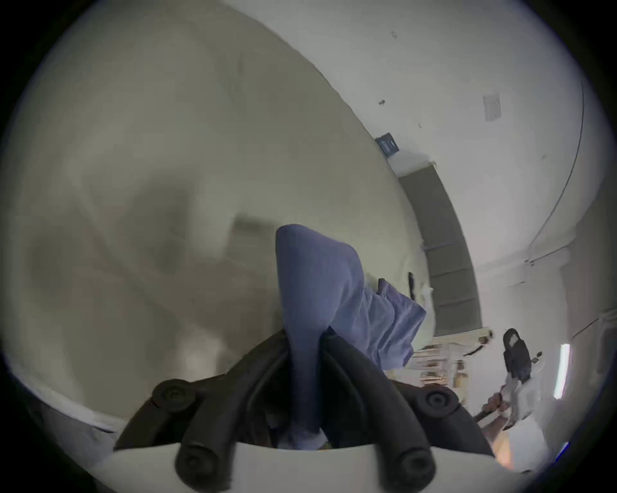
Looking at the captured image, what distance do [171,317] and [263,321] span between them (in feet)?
0.304

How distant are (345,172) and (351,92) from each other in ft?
2.531

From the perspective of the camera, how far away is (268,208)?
0.216 meters

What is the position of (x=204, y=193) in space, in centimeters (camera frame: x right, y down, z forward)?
(-10.2, -5.3, 15.5)

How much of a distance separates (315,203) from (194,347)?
25.6 cm

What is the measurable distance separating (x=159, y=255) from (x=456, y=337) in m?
1.093

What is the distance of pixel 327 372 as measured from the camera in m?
0.074

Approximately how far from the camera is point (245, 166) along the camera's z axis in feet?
0.650

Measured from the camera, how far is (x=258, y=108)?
23.4 cm

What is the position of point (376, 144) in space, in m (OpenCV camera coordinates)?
(0.460, -0.704, 1.069)

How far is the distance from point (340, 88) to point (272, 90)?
777 mm

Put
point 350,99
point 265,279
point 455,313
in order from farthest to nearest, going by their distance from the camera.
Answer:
point 350,99 → point 455,313 → point 265,279

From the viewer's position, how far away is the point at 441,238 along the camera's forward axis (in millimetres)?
877

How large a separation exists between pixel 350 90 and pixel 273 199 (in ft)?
3.328

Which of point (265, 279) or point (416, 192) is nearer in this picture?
point (265, 279)

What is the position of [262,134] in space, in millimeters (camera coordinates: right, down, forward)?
(-68, -166, 230)

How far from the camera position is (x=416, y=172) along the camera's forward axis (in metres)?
1.137

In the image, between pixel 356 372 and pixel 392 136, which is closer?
pixel 356 372

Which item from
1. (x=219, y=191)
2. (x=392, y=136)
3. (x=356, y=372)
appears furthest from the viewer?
(x=392, y=136)

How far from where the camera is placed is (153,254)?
4.43 inches

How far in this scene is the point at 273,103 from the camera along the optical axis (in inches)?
10.60

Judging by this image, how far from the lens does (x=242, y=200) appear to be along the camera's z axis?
18.8 centimetres

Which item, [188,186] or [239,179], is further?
[239,179]
